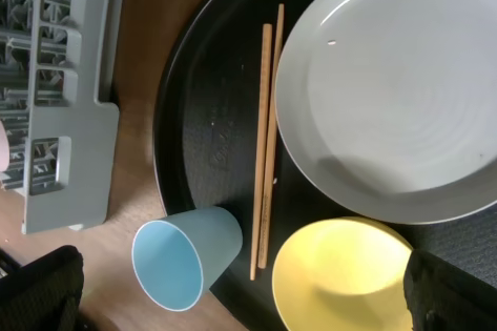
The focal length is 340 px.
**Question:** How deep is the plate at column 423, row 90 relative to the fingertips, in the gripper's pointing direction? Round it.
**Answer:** 17 centimetres forward.

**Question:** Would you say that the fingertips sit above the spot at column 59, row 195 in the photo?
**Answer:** No.

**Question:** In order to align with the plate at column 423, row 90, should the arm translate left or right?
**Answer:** I'm going with right.

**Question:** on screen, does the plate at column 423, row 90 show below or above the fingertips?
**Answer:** The plate at column 423, row 90 appears above the fingertips in the picture.

